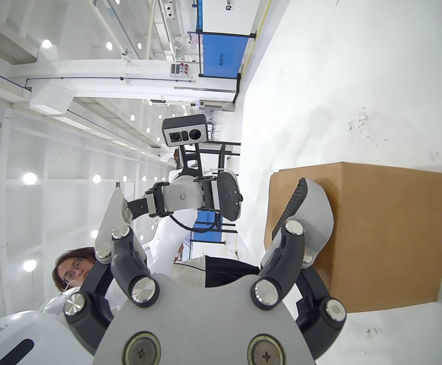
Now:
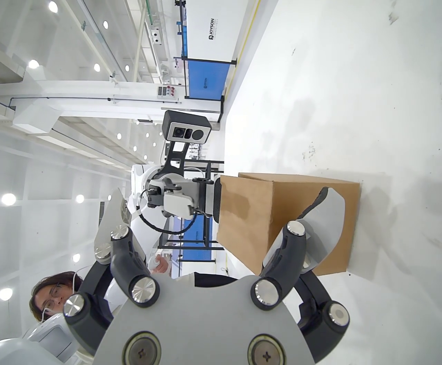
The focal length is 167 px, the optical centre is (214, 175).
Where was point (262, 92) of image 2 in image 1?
[292, 56]
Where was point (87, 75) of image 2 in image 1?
[99, 54]
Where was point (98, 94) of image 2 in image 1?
[111, 73]
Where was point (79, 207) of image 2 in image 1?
[96, 186]
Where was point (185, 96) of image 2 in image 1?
[200, 74]
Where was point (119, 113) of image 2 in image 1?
[132, 94]
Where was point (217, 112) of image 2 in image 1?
[233, 92]
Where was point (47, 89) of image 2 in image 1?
[61, 69]
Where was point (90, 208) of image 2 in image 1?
[107, 188]
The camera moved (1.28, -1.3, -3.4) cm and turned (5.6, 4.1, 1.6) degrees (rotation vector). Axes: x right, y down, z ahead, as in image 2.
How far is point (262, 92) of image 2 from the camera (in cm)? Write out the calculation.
Same point in image 1: (292, 56)
Lens distortion: too large to triangulate
Depth by eye ≈ 35.8 cm
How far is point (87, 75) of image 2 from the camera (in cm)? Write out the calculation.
Same point in image 1: (99, 54)
Lens distortion: too large to triangulate
Depth by eye ≈ 369.1 cm
